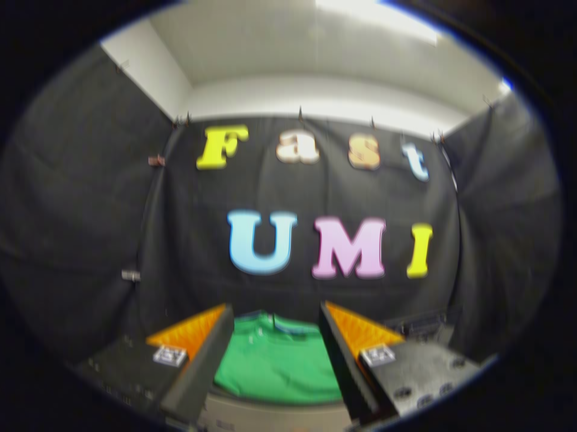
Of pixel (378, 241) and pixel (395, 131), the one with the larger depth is pixel (395, 131).
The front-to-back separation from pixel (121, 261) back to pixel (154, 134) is 20.4 centimetres.
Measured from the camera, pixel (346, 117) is 117.2 centimetres away.
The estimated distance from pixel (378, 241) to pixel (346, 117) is 97.5 centimetres.
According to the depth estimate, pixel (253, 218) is 92.5 centimetres from the camera.
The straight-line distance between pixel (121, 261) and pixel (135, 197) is 37.5 centimetres.
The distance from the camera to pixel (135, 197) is 77.8 centimetres.
